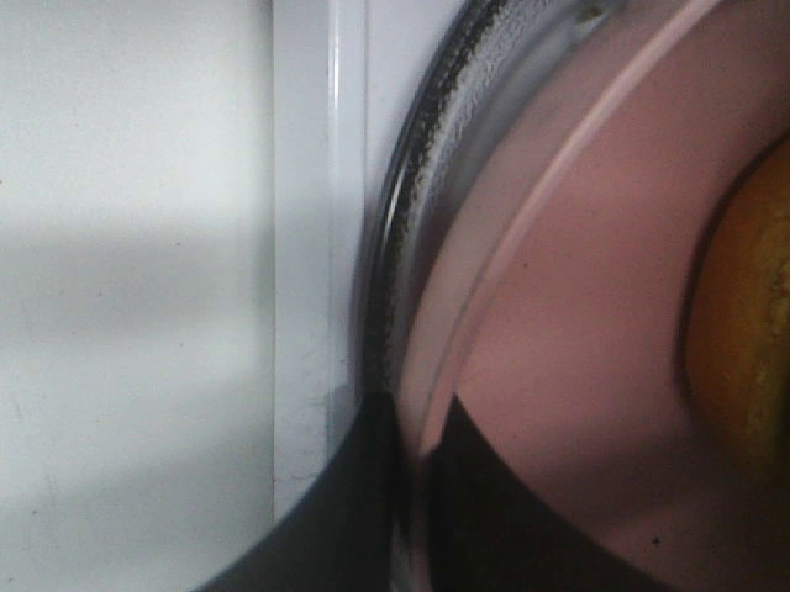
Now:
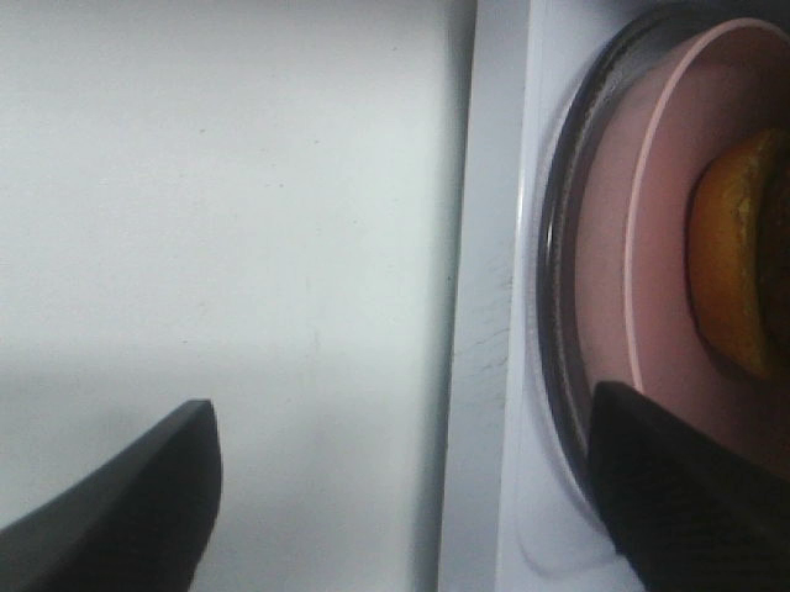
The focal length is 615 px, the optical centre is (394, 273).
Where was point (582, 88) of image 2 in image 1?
[434, 63]
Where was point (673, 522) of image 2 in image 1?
on the gripper
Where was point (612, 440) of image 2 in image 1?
on the gripper
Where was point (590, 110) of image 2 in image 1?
[448, 105]
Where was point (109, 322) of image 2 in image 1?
out of view
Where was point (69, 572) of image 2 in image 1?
on the gripper
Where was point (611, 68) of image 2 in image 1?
[490, 19]
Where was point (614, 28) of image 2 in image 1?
out of view
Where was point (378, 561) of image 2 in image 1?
out of view
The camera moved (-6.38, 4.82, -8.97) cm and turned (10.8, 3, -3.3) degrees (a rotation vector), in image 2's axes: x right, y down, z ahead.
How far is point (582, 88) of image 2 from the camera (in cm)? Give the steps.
Match in image 1: (434, 63)
Lens distortion: small
With the camera's turn undone = (434, 63) rotated by (-10.8, -3, 3.3) degrees = (409, 188)
Shift in x = 409 - 582 = -173 px
Pixels from centre = 409 - 394 = 15 px
Depth = (focal length * move right - pixels from centre * move ahead) / shift = (615 * (-6.38) - 15 * (-8.97)) / (-173) = (-3923.7 - (-134.55)) / (-173) = -3789.15 / (-173) = 21.9 cm
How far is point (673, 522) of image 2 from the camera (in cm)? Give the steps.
Match in image 1: it moves with the camera, so can't triangulate
Depth: about 9.1 cm
